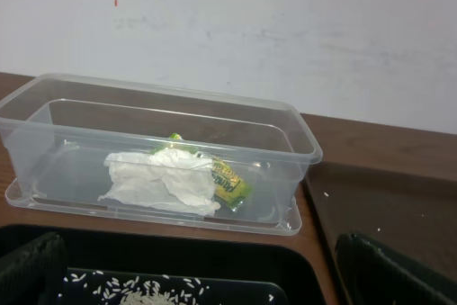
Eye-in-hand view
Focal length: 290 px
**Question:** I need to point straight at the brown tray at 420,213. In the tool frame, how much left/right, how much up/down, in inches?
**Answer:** right by 11.3; down by 6.9

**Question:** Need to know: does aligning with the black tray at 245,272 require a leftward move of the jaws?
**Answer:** no

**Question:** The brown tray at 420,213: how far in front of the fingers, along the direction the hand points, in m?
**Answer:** 0.229

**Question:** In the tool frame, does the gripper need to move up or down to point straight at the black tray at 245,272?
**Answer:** down

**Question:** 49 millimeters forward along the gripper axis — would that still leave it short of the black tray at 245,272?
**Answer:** yes

